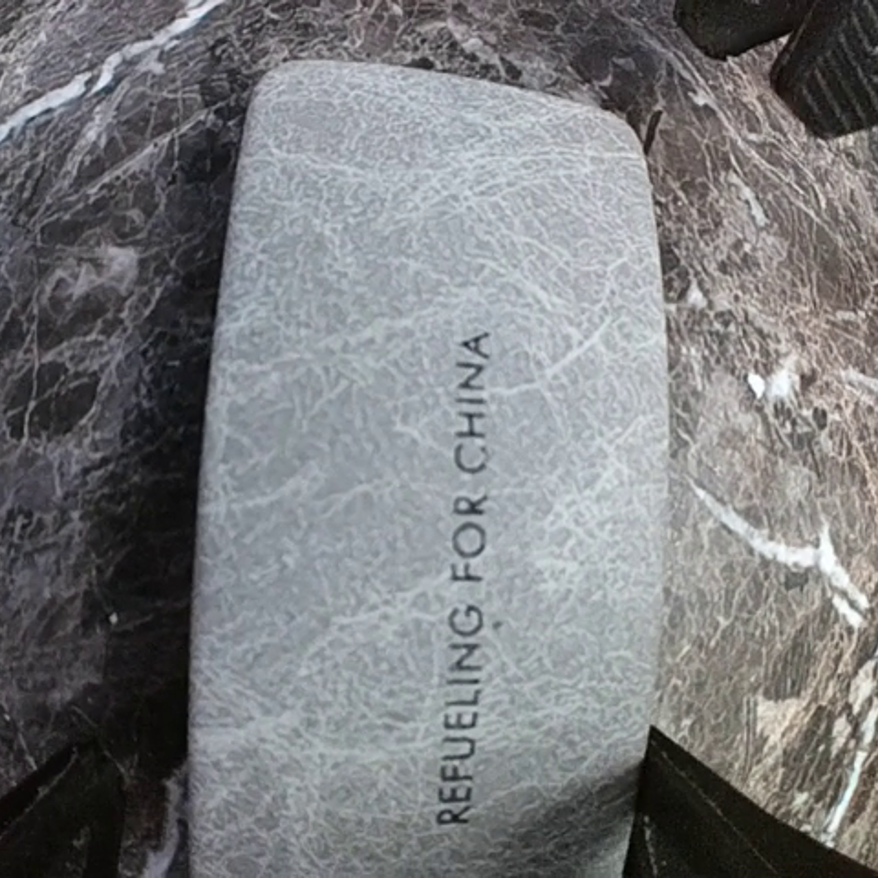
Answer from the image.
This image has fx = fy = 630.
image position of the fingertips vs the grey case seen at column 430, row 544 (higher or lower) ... lower
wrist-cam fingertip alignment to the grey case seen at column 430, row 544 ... right by 1 centimeter, up by 4 centimeters
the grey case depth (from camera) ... 8 centimeters
